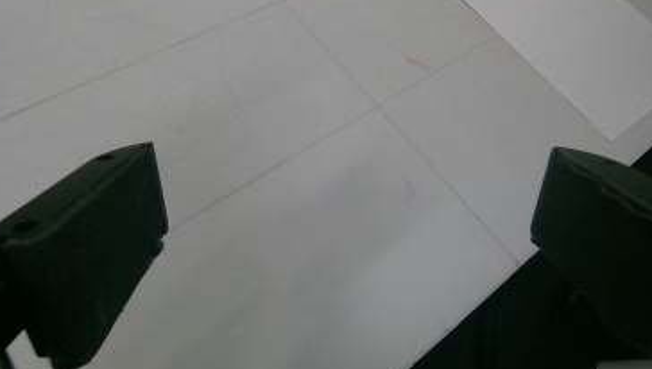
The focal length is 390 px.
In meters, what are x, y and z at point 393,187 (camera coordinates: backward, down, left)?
(-0.194, 0.001, -0.033)

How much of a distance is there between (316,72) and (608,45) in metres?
0.20

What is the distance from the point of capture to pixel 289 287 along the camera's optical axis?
0.550 ft

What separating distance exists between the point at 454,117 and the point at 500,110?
30 mm

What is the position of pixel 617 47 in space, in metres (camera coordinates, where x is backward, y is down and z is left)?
(-0.257, -0.090, -0.190)

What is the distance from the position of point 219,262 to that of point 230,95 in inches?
3.50

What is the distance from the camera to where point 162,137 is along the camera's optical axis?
7.49 inches

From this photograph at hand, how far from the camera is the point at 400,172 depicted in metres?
0.20

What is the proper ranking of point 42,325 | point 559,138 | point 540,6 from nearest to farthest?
point 42,325, point 559,138, point 540,6

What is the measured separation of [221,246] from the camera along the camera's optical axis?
0.562 ft

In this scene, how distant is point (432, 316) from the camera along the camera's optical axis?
0.558 feet

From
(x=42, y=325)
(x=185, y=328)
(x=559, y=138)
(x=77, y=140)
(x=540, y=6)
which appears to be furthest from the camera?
(x=540, y=6)

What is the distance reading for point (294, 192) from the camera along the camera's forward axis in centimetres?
18.7

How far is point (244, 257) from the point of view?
171mm

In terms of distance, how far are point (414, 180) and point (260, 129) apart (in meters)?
0.08

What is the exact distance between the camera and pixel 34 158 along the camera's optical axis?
0.18 meters

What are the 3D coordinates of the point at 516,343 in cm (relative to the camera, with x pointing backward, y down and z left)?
(-17.0, 7.0, -8.4)

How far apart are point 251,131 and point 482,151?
0.403 feet

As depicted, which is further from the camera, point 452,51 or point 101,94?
point 452,51

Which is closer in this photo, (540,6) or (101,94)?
(101,94)

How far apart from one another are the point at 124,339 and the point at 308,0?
20.8 centimetres

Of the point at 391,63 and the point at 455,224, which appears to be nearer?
the point at 455,224

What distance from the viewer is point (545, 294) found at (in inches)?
7.07
